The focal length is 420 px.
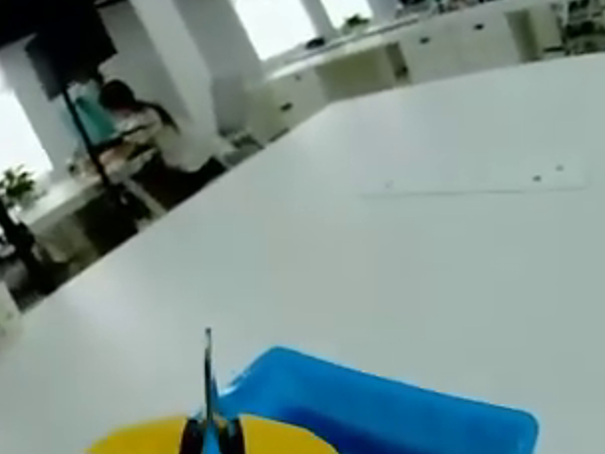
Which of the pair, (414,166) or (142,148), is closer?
(414,166)

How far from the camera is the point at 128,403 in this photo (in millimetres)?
322

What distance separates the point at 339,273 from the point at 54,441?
0.310m

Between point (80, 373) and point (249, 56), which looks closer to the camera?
point (80, 373)

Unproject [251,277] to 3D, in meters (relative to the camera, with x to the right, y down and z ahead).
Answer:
(-0.055, 0.056, 0.458)

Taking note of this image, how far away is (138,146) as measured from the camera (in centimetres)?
222.3

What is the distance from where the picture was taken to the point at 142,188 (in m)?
2.177

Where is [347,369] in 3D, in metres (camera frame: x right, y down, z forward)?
(0.026, 0.074, 0.213)

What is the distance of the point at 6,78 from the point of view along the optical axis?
332.8cm

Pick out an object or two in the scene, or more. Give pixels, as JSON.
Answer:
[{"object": "tweezers", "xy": [207, 383]}]

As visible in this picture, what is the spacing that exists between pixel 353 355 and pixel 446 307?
79 millimetres

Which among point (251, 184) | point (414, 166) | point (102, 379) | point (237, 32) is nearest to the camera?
point (102, 379)

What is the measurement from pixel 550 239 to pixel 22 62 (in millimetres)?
4720

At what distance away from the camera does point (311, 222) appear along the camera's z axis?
1.755 feet

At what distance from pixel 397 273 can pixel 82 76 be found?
1.756 m

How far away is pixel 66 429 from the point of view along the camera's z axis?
306 millimetres

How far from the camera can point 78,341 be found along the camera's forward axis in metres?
0.454

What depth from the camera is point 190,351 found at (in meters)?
0.370
